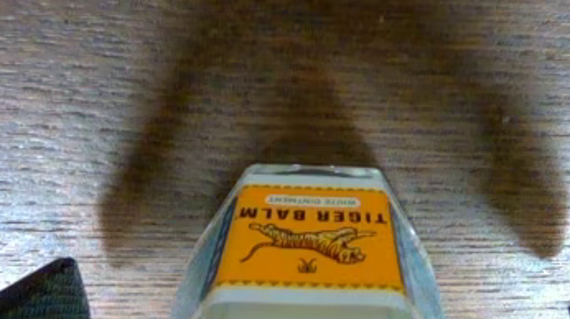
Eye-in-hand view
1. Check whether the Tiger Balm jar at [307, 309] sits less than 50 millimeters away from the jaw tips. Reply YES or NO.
YES
